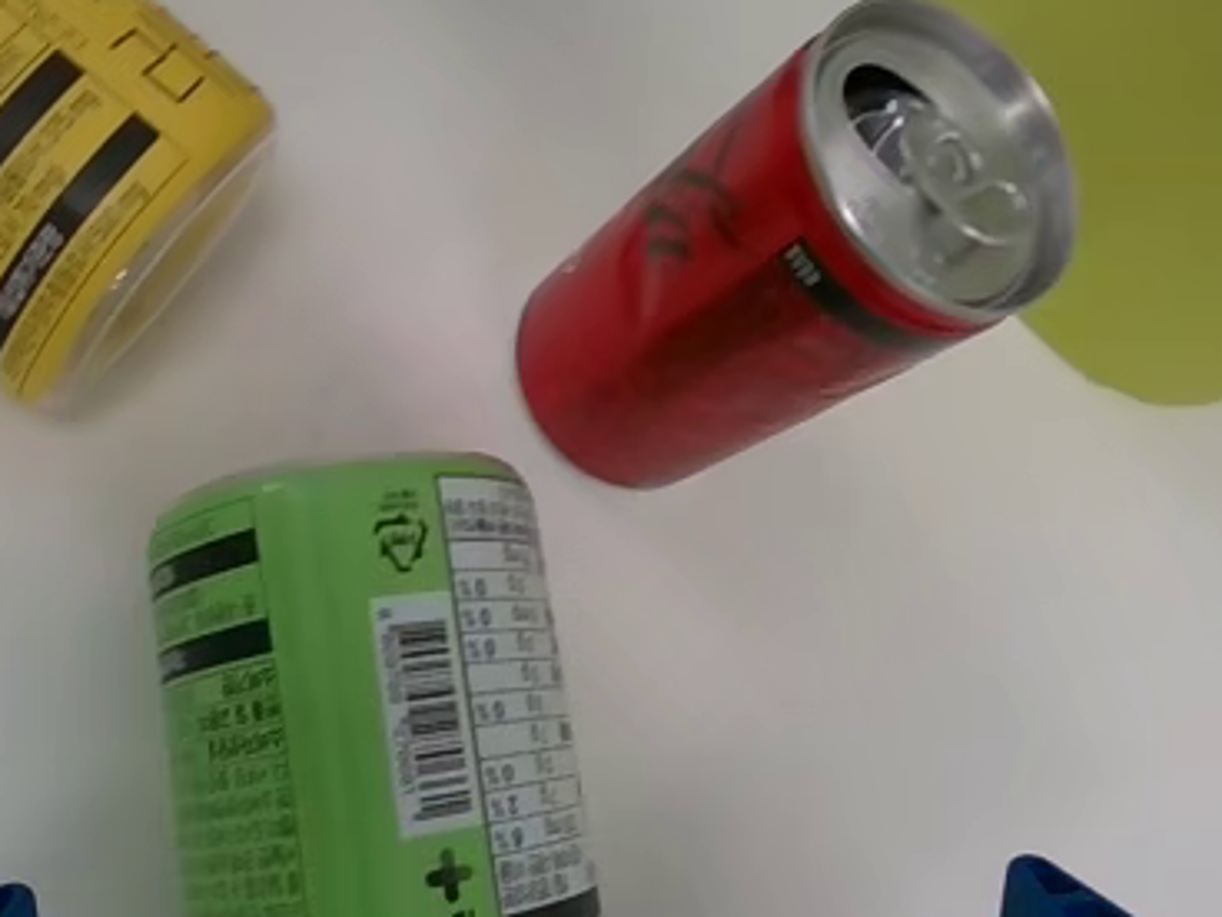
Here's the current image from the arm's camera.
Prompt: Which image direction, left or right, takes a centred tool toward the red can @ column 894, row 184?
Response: right

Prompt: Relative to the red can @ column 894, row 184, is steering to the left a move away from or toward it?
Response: away from

